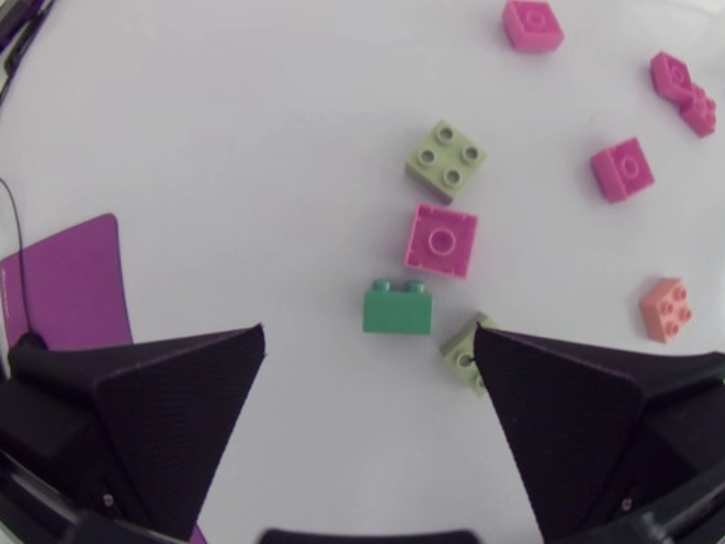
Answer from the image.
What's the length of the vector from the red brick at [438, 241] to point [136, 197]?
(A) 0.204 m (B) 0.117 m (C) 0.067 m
(A) 0.204 m
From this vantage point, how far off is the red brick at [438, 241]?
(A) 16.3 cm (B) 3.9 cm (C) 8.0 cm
(A) 16.3 cm
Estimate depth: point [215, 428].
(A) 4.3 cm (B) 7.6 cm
(B) 7.6 cm
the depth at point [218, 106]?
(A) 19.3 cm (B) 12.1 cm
(A) 19.3 cm
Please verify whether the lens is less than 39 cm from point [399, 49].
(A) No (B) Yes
(B) Yes
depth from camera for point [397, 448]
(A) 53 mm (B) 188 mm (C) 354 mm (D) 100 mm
(B) 188 mm
